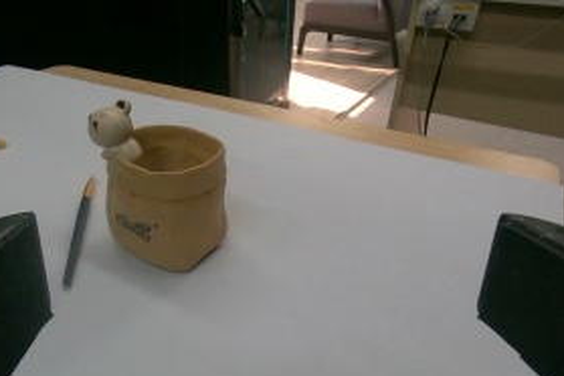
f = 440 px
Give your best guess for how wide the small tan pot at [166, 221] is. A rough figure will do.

8 centimetres

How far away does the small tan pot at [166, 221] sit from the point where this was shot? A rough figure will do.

28 centimetres

